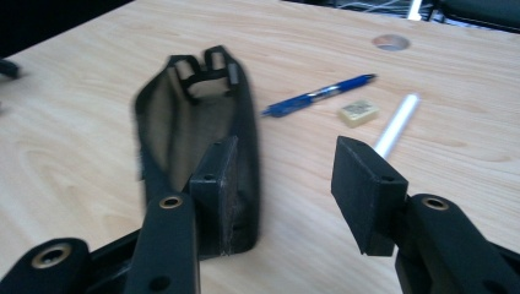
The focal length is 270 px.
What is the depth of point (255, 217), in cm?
18.6
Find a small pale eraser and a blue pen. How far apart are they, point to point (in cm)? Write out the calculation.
Small pale eraser: pixel (359, 112), depth ≈ 26.4 cm
Blue pen: pixel (287, 107), depth ≈ 28.6 cm
Difference across the image ≈ 7.0 cm
Depth difference = 28.6 - 26.4 = 2.2 cm
Distance = sqrt(difference across the image^2 + depth difference^2) = sqrt(7.0^2 + 2.2^2) = 7.3 cm
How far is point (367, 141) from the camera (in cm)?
25.4
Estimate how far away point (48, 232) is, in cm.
21.9
